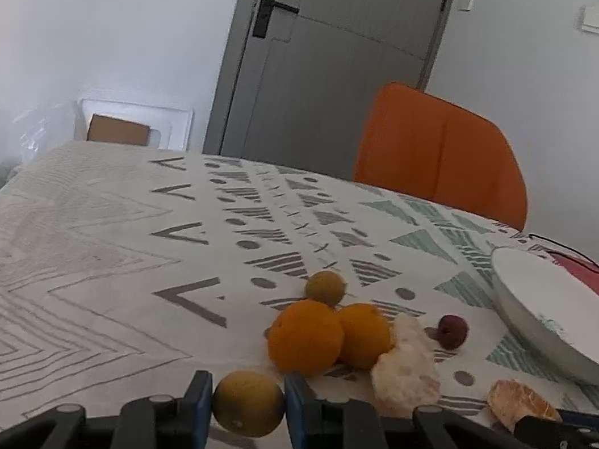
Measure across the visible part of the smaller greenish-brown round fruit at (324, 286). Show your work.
Real span: about 2.7 cm
Edge pixels: (307, 280), (345, 293)
Span in the image = sqrt((345 - 307)^2 + (293 - 280)^2) = 40 px
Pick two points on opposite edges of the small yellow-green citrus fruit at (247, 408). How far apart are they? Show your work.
Real span: about 2.1 cm
Edge pixels: (239, 435), (258, 373)
Span in the image = sqrt((258 - 239)^2 + (435 - 373)^2) = 65 px
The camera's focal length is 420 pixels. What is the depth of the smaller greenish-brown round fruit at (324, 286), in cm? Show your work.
Depth = focal length * real span / span in the image = 420 * 2.7 / 40 = 28.4 cm
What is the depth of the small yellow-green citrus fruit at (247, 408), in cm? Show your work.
Depth = focal length * real span / span in the image = 420 * 2.1 / 65 = 13.6 cm
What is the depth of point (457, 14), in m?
1.386
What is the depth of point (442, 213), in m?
0.556
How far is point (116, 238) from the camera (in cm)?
29.5
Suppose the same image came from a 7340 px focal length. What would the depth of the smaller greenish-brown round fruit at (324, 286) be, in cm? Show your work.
Depth = focal length * real span / span in the image = 7340 * 2.7 / 40 = 495.4 cm
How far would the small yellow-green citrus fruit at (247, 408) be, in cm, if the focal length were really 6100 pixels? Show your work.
Depth = focal length * real span / span in the image = 6100 * 2.1 / 65 = 197.1 cm
